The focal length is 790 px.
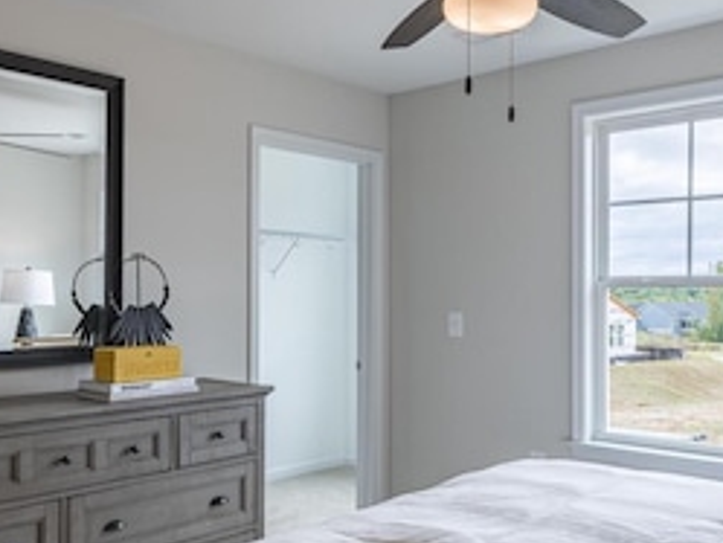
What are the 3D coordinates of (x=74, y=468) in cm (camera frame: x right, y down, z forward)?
(-94, 66, 269)

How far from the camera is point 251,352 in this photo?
12.7ft

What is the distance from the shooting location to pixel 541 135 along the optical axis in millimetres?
3854

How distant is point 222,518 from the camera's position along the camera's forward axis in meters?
3.11

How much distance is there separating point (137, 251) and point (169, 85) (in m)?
0.75

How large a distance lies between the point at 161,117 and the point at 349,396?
3439mm

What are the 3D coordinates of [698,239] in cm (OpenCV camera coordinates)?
(154, -14, 344)

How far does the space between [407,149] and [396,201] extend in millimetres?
300

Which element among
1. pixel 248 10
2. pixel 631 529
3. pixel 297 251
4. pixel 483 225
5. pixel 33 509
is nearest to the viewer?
pixel 631 529

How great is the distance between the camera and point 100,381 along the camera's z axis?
9.75 feet

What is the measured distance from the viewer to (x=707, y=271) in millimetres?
3399

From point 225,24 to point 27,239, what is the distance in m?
1.22

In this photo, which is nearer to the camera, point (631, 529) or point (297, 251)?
point (631, 529)

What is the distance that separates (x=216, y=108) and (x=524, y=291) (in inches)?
67.7

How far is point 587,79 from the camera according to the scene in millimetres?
3685

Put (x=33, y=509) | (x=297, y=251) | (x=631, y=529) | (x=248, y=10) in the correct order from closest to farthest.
(x=631, y=529) → (x=33, y=509) → (x=248, y=10) → (x=297, y=251)

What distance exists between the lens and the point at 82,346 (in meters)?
3.27

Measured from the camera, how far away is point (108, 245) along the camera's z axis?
336cm

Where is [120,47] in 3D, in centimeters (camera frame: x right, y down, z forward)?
(-98, -93, 345)

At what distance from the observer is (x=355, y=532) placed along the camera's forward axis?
1.81 metres

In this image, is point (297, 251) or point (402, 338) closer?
point (402, 338)

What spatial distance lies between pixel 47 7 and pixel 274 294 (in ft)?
10.1

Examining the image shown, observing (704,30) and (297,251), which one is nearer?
(704,30)
